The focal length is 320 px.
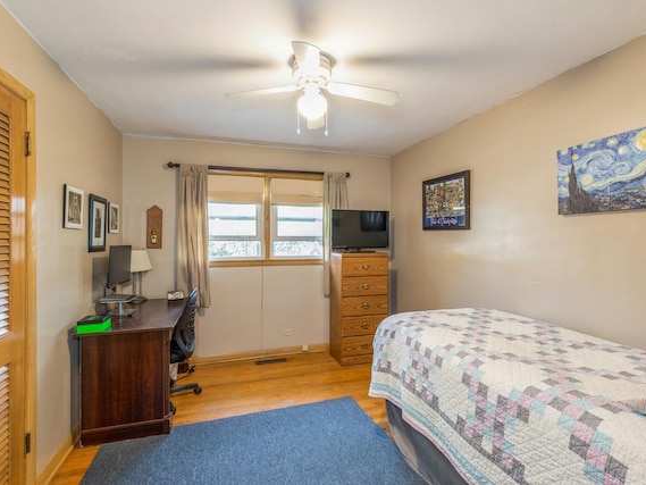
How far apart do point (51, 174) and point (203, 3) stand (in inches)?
52.4

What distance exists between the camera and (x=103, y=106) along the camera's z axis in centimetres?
264

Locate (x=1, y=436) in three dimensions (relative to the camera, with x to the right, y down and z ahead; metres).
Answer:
(-1.48, 0.89, 1.46)

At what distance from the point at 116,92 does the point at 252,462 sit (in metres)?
2.78

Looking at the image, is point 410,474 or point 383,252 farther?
point 383,252

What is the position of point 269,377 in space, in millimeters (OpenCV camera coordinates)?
(-544, 1375, 3243)

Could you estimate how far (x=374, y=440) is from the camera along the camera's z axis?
2214 mm

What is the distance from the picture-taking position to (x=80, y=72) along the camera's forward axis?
2.10 metres

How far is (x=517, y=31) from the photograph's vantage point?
1.69 metres

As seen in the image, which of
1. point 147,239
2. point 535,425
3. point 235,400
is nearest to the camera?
point 535,425

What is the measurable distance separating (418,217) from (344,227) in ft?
2.82

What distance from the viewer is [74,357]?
2241mm

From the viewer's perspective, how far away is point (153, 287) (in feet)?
11.3

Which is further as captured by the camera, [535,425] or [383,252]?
[383,252]

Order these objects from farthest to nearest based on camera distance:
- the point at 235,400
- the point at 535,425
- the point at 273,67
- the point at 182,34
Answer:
the point at 235,400
the point at 273,67
the point at 182,34
the point at 535,425

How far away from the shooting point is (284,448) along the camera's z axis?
2138 millimetres

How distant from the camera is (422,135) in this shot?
3.43 meters

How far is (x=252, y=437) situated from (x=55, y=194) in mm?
2038

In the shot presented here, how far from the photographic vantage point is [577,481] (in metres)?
1.02

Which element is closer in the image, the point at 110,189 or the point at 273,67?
the point at 273,67

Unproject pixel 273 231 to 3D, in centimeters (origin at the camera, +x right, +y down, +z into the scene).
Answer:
(-60, -14, 384)

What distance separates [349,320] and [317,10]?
287 centimetres

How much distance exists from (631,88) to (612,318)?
130cm
